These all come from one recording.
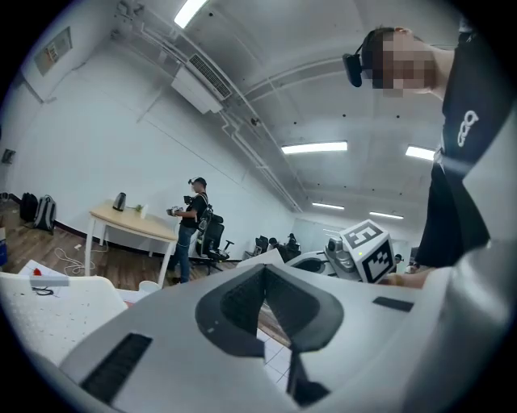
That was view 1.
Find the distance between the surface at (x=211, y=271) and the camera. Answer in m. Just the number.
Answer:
2.37
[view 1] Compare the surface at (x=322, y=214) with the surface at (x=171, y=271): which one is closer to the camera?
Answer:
surface at (x=171, y=271)
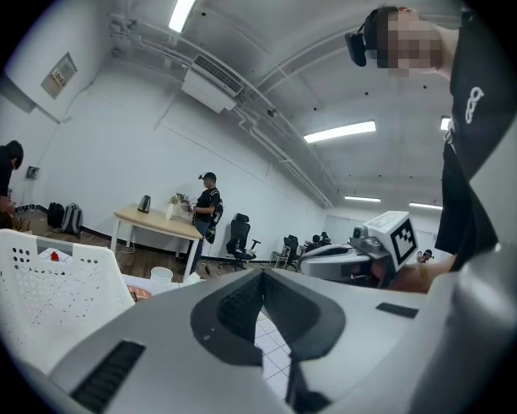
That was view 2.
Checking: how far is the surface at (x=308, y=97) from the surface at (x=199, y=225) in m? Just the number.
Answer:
3.10
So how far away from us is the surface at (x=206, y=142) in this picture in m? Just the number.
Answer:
2.26
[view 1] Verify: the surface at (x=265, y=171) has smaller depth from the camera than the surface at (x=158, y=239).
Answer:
no
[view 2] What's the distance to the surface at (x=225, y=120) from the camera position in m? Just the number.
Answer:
2.40
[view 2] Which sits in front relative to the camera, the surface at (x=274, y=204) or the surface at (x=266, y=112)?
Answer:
surface at (x=266, y=112)
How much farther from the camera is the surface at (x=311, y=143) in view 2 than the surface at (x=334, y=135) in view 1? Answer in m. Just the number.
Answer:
0.94
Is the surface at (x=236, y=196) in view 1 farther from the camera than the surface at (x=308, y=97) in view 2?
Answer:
yes
